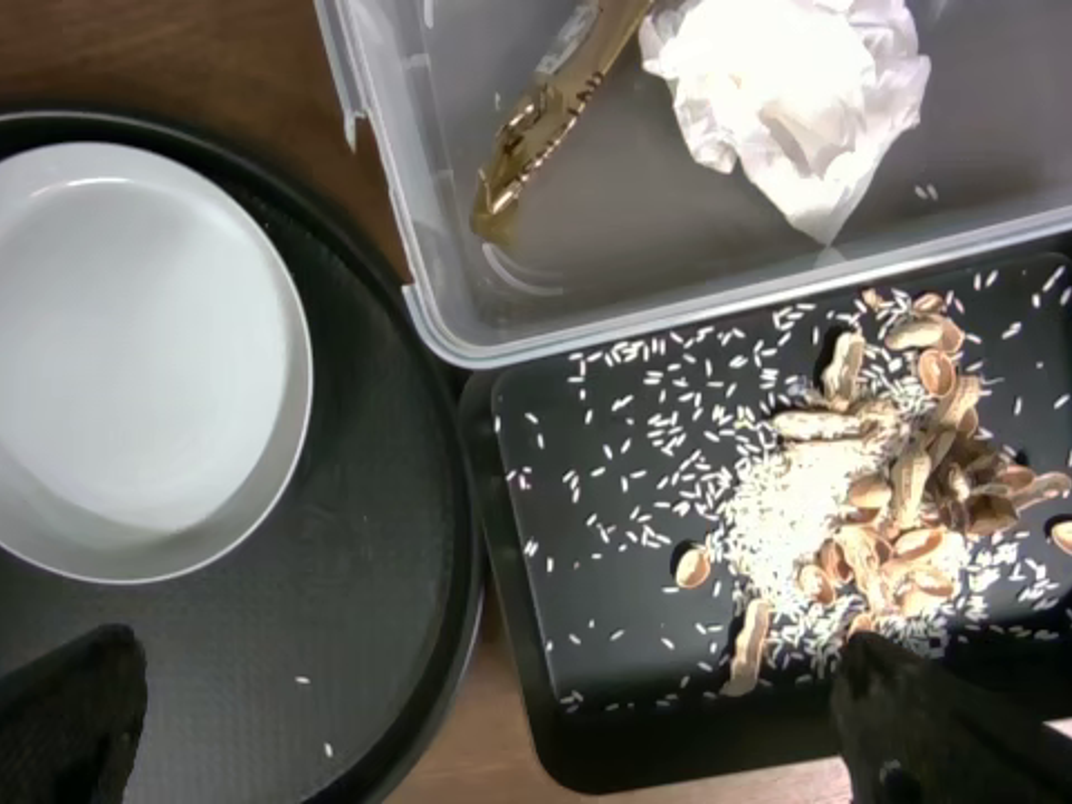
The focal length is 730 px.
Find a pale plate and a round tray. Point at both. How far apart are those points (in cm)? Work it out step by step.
Pale plate: at (101, 353), depth ≈ 32.5 cm
Round tray: at (304, 639), depth ≈ 33.7 cm
Gap in the image plane ≈ 15.9 cm
Depth gap = 33.7 - 32.5 = 1.2 cm
Straight-line distance = √(gap in the image plane² + depth gap²) = √(15.9² + 1.2²) = 15.9 cm
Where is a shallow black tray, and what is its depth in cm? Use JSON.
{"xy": [642, 747], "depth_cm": 31.9}
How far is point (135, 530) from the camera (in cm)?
33.1
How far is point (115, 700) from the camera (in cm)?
8.8
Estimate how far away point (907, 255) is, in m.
0.20
